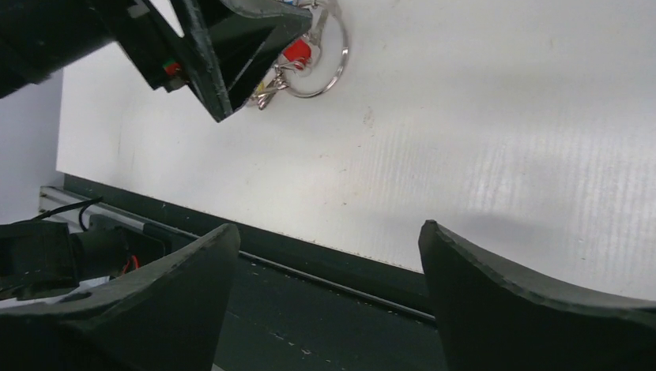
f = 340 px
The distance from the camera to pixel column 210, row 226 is 15.4 inches.
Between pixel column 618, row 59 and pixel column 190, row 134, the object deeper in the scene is pixel column 190, row 134.
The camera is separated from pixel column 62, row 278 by 15.7 inches.
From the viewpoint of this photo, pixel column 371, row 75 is 11.1 inches away.
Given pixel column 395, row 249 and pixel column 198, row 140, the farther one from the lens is pixel column 198, row 140.
